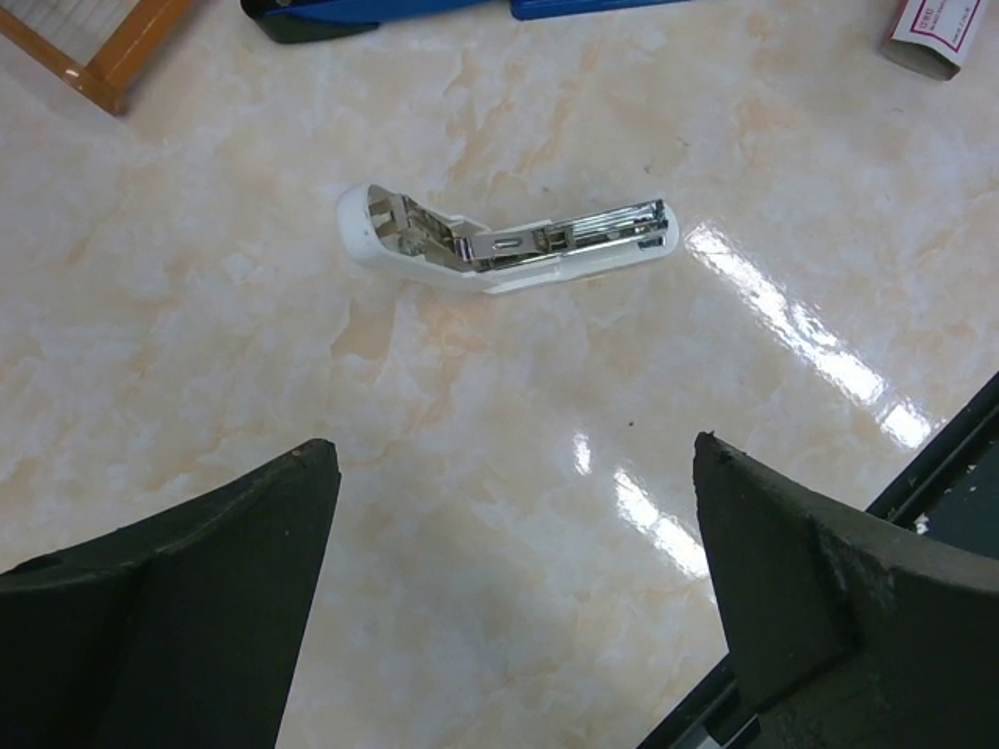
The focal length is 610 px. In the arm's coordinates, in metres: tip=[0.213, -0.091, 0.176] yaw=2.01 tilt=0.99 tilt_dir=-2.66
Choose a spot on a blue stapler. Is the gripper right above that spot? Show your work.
Blue stapler: at (292, 22)
Where the gripper would land: (539, 450)
Error right in the image: about -0.126 m
Error up in the image: about 0.221 m
Image right, in the arm's axes = (cos(yaw), sin(yaw)) = (cos(2.01), sin(2.01)) = (-0.425, 0.905)
Image up, in the arm's axes = (-sin(yaw), cos(yaw)) = (-0.905, -0.425)
Move = error right * image right + error up * image up = -0.126 * (-0.425, 0.905) + 0.221 * (-0.905, -0.425) = (-0.146, -0.208) m
New position = tip + move = (0.213, -0.091) + (-0.146, -0.208) = (0.067, -0.299) m
Distance to move = sqrt((-0.146)^2 + (-0.208)^2) = 0.254 m
Lined up (within 0.02 m)? 0.254 >= 0.02, so no
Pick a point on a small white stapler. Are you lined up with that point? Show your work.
Small white stapler: at (394, 234)
Where the gripper would land: (539, 450)
Error right in the image: about -0.047 m
Error up in the image: about 0.077 m
Image right, in the arm's axes = (cos(yaw), sin(yaw)) = (cos(2.01), sin(2.01)) = (-0.425, 0.905)
Image up, in the arm's axes = (-sin(yaw), cos(yaw)) = (-0.905, -0.425)
Move = error right * image right + error up * image up = -0.047 * (-0.425, 0.905) + 0.077 * (-0.905, -0.425) = (-0.050, -0.075) m
New position = tip + move = (0.213, -0.091) + (-0.050, -0.075) = (0.163, -0.166) m
Distance to move = sqrt((-0.050)^2 + (-0.075)^2) = 0.090 m
Lined up (within 0.02 m)? 0.090 >= 0.02, so no
